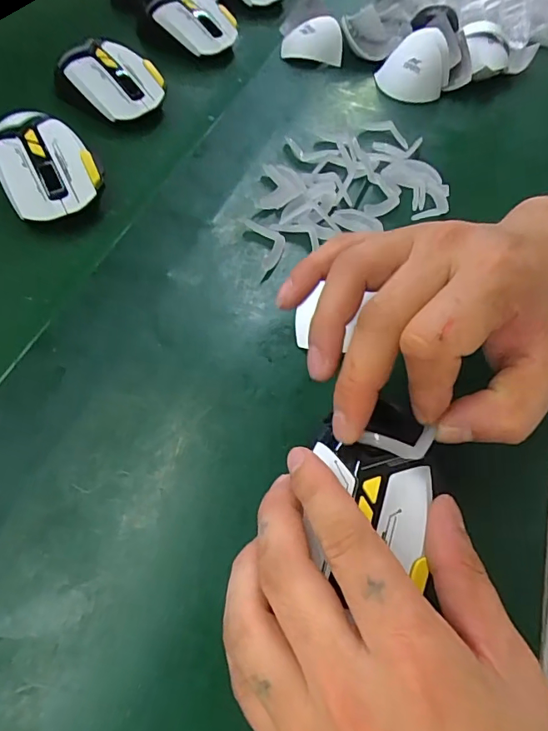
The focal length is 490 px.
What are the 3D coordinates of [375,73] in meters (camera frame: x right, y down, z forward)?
(0.099, -0.286, 0.477)

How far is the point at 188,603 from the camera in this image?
0.221 metres

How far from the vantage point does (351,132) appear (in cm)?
42.1

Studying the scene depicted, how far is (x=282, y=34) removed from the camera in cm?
48.4

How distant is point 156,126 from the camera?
41.9 centimetres

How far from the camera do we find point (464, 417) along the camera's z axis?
0.214 metres

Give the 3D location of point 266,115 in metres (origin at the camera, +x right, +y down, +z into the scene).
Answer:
(-0.006, -0.221, 0.430)

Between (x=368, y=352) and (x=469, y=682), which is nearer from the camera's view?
(x=469, y=682)

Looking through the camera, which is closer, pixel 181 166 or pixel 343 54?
pixel 181 166

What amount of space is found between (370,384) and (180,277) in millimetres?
168

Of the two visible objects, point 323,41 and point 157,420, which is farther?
point 323,41

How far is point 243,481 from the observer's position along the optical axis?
250 millimetres

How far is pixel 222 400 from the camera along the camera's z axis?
0.907 feet

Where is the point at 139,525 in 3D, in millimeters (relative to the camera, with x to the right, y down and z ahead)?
(-64, 77, 233)

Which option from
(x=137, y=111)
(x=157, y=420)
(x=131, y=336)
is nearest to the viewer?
(x=157, y=420)

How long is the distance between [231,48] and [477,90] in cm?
24.3

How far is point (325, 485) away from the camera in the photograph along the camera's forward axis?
0.197 meters

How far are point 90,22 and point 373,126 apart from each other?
0.389 m

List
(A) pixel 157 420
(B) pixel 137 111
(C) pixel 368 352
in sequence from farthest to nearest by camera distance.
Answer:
(B) pixel 137 111 > (A) pixel 157 420 > (C) pixel 368 352

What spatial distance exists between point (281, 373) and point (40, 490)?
0.140 meters

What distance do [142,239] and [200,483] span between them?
178 mm

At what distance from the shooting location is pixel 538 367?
210 millimetres

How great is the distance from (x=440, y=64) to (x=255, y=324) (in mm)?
344
